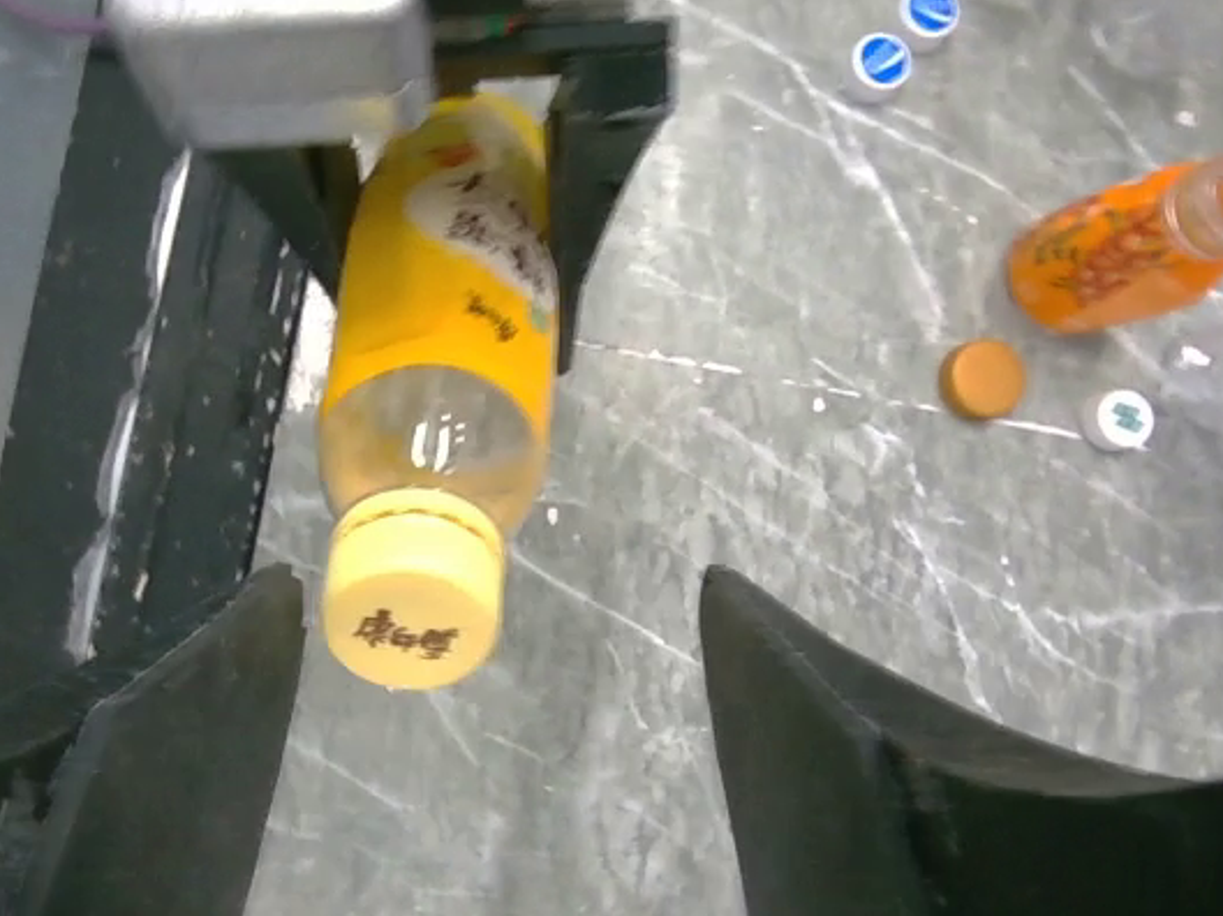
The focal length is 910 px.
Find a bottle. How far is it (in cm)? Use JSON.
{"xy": [438, 389], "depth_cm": 17.2}
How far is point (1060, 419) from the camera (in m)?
0.457
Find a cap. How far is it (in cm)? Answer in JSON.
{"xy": [412, 579], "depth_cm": 14.3}
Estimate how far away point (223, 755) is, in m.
0.115
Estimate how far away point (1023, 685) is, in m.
0.445
